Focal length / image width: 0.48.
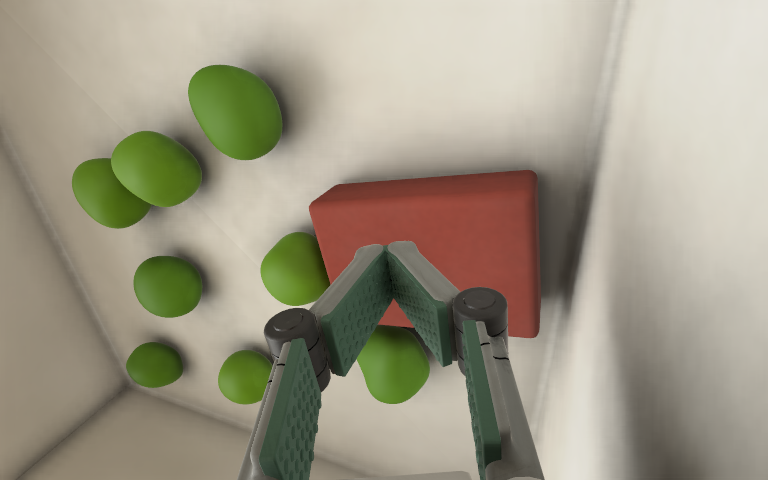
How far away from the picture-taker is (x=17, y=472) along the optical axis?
0.431 metres

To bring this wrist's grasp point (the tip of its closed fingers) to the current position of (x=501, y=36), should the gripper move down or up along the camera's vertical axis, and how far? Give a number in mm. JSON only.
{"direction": "up", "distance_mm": 116}

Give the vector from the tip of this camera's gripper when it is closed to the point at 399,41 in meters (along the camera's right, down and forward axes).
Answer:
(0.006, -0.123, 0.050)

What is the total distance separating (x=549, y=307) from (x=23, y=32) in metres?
0.451

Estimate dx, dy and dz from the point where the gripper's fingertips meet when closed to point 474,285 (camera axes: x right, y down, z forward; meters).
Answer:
(0.048, 0.010, 0.056)

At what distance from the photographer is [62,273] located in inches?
17.60

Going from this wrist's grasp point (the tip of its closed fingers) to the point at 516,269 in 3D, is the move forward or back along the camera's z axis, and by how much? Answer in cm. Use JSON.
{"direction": "forward", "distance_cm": 4.2}

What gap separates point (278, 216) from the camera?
11.71 inches

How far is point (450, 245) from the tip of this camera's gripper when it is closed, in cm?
6.2

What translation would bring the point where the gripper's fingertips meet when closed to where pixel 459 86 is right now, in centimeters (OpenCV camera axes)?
(3.8, -9.8, 5.0)

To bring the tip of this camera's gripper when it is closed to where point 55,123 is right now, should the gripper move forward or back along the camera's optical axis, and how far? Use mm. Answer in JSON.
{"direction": "forward", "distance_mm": 187}

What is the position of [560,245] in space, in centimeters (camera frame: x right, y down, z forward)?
(10.4, 0.3, 22.7)

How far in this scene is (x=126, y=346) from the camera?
19.49 inches

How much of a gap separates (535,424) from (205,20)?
14.49 inches

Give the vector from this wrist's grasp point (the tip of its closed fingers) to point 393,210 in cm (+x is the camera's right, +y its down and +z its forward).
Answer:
(0.3, -3.2, 5.3)

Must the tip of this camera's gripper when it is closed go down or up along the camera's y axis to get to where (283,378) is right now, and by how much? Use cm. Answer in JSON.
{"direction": "down", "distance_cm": 2.0}

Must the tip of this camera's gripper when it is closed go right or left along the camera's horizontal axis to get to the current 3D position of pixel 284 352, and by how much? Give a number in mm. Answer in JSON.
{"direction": "left", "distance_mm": 30}

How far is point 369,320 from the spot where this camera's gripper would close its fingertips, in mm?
22

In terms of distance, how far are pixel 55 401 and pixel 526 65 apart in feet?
1.978

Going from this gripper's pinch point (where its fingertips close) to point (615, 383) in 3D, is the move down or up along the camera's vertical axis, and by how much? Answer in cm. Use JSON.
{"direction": "down", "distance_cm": 2.4}
